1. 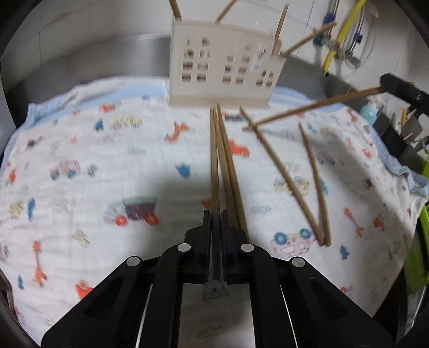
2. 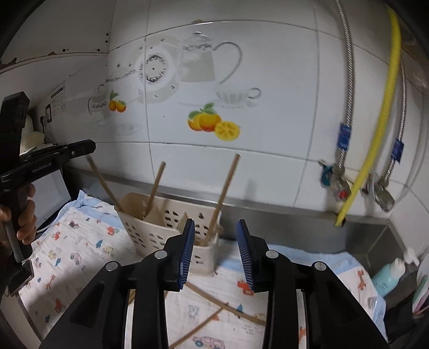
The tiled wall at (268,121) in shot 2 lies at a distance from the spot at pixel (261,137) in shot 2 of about 1.3 inches.
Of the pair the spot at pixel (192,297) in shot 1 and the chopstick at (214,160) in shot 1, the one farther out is the chopstick at (214,160) in shot 1.
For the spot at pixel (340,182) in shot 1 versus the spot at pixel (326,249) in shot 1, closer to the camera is the spot at pixel (326,249) in shot 1.
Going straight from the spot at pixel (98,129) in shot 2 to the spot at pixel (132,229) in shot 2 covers 12.1 inches.
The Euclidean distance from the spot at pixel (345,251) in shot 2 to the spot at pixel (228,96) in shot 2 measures 18.5 inches.
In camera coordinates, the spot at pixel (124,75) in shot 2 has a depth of 10.8 inches.
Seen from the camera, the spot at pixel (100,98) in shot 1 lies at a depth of 9.3 inches.
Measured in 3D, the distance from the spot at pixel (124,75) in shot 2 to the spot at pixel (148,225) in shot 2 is 13.0 inches.
